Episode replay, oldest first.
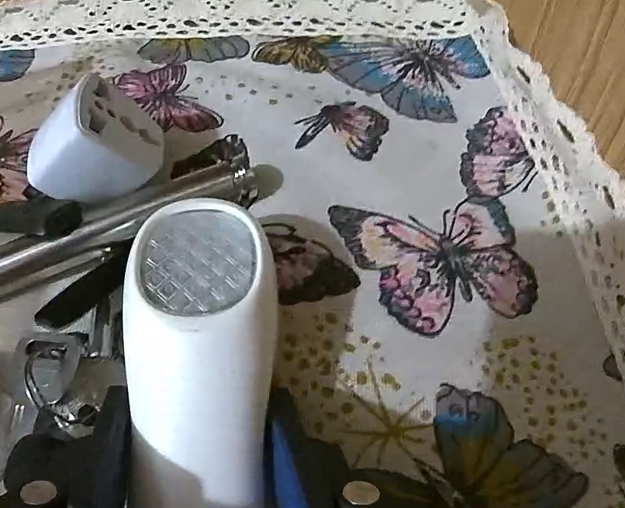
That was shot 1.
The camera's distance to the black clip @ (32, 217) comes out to 5.6 inches.
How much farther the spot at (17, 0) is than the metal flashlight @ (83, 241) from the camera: 2.4 inches.
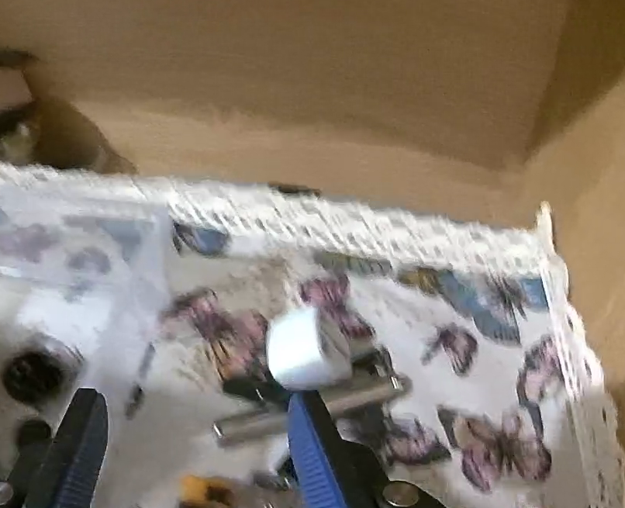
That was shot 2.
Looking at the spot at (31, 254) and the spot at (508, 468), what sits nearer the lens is the spot at (508, 468).
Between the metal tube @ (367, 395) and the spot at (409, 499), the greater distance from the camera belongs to the metal tube @ (367, 395).
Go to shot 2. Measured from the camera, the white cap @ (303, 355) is 8.9 inches away.
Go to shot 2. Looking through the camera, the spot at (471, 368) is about 11.0 inches away.
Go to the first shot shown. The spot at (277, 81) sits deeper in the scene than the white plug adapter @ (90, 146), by 3.2 inches.
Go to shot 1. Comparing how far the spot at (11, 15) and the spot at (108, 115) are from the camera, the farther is the spot at (11, 15).
